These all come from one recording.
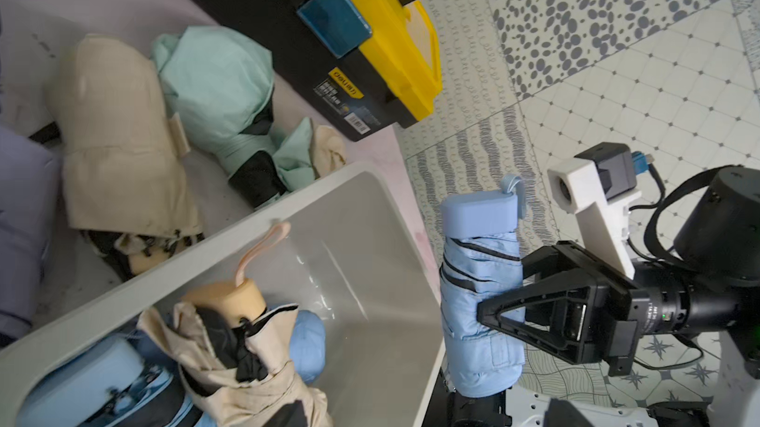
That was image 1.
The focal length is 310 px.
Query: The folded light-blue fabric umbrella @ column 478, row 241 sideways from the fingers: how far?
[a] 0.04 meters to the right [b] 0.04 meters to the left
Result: a
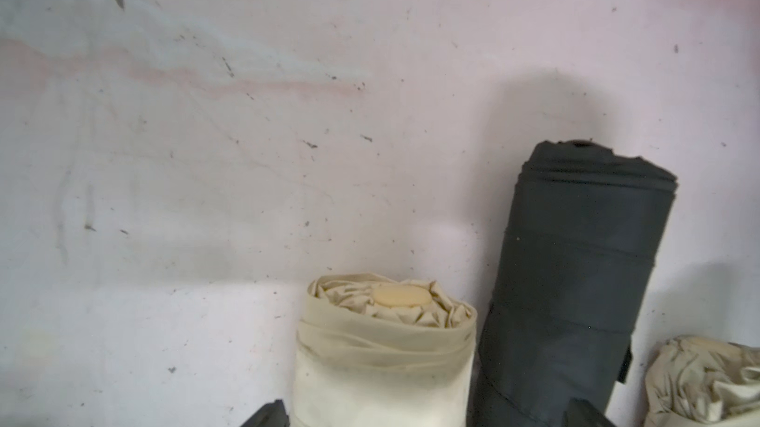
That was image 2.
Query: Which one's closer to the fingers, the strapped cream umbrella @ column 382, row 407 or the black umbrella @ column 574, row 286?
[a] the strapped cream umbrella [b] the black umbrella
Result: a
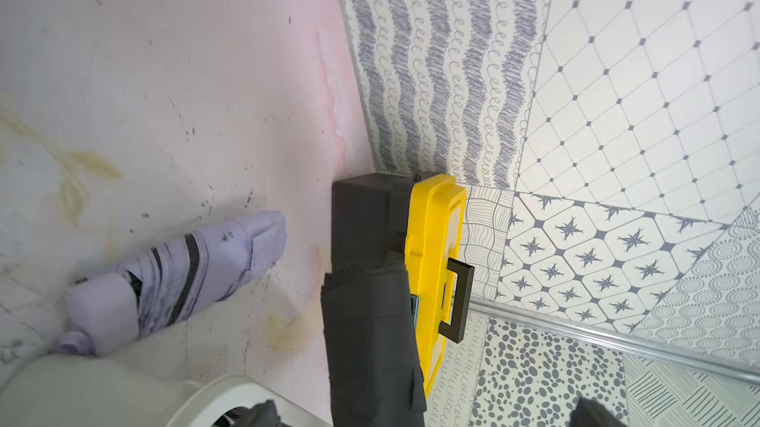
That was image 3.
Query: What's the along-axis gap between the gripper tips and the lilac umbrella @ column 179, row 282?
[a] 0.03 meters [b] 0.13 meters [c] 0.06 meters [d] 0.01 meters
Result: b
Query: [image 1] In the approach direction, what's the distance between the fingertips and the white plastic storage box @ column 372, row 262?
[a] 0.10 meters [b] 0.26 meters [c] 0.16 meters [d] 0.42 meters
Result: b
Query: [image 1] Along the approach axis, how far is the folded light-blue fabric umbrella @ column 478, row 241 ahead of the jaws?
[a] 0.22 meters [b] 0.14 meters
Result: b
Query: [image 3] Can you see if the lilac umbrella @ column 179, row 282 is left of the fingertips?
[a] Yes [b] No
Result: a
